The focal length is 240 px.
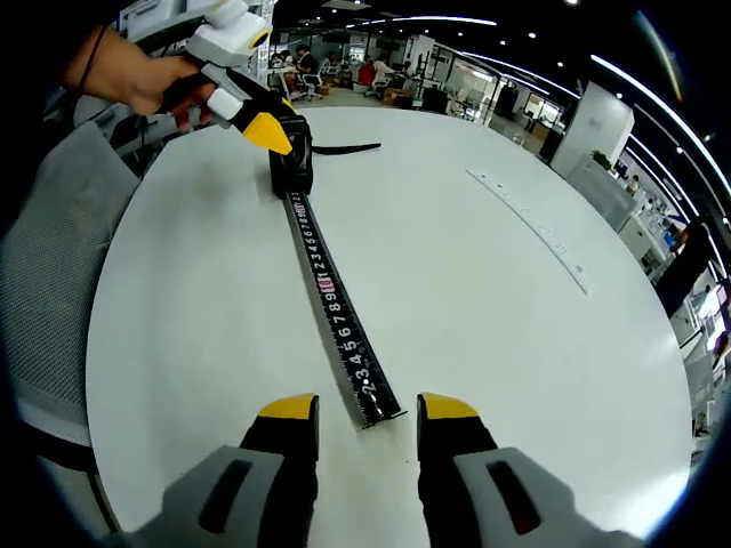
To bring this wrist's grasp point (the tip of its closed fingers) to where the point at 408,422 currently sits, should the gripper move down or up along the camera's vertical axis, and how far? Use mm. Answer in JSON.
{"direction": "down", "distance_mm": 27}

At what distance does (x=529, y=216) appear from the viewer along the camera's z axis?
1.069 ft

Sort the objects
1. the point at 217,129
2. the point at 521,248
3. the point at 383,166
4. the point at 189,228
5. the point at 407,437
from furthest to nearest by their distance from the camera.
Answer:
1. the point at 217,129
2. the point at 383,166
3. the point at 521,248
4. the point at 189,228
5. the point at 407,437

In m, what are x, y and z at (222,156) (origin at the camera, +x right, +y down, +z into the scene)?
(-0.244, -0.210, 0.308)

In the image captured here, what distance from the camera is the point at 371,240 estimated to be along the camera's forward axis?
0.226 m

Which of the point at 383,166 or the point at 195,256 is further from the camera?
the point at 383,166

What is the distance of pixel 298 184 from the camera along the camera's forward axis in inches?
9.24

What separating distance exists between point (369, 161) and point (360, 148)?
3.8 centimetres

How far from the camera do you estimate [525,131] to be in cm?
395.0

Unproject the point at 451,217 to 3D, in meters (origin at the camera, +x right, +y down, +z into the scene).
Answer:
(0.099, -0.079, 0.273)

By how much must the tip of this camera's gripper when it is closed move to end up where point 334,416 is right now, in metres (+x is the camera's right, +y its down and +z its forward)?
(-0.025, 0.019, 0.005)

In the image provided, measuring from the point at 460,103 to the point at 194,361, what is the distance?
5992 millimetres

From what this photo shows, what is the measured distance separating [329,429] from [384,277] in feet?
0.409

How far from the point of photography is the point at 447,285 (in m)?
0.206

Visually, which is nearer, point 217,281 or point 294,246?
point 217,281

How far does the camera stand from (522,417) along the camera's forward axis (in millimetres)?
139

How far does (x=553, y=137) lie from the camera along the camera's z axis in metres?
3.326

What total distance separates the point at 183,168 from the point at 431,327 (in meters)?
0.437

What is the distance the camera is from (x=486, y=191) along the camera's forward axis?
1.129ft

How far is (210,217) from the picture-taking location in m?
0.217

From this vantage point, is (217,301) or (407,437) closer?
(407,437)

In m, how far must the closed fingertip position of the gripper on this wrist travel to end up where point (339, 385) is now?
0.029

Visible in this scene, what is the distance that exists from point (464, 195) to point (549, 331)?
21.9cm

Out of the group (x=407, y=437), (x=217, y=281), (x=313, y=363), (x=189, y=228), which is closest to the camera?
(x=407, y=437)

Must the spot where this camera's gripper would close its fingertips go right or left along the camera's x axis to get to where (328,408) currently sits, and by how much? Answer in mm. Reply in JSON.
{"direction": "left", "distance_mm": 29}

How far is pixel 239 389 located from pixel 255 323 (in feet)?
0.162

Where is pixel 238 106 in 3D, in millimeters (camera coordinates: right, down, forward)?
(-116, -156, 147)
